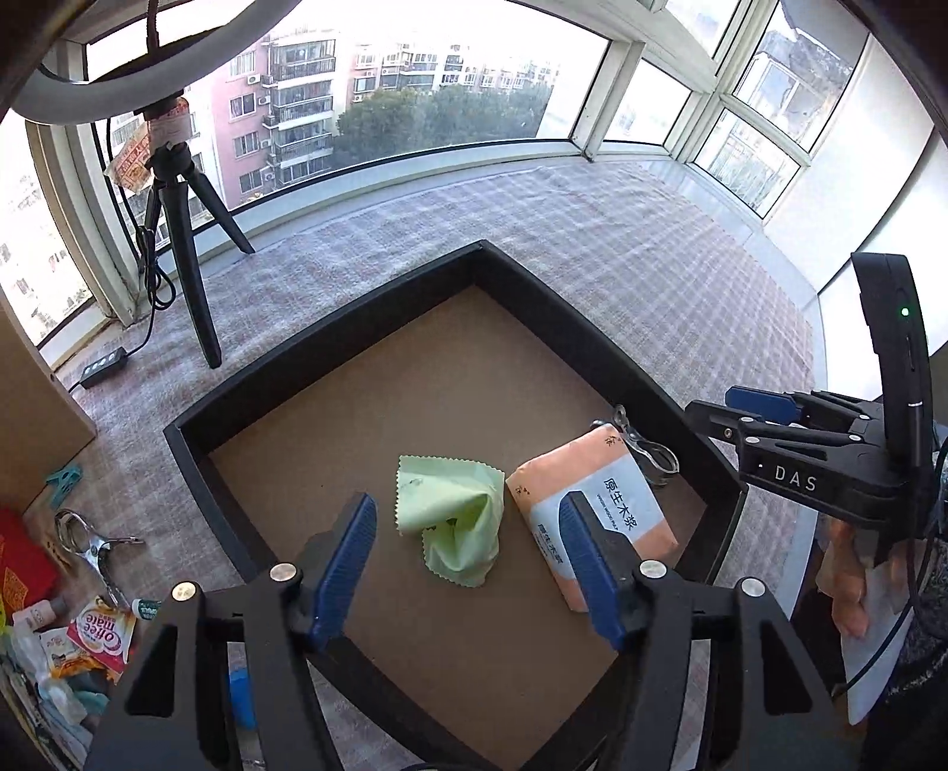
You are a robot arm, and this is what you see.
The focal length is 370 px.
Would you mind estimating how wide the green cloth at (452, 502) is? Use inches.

Roughly 2.5 inches.

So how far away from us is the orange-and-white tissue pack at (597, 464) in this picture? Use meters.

0.232 meters, roughly.

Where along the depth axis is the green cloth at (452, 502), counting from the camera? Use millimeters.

Approximately 209 millimeters.

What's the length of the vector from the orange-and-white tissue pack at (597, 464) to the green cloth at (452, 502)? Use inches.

It comes to 3.9 inches.

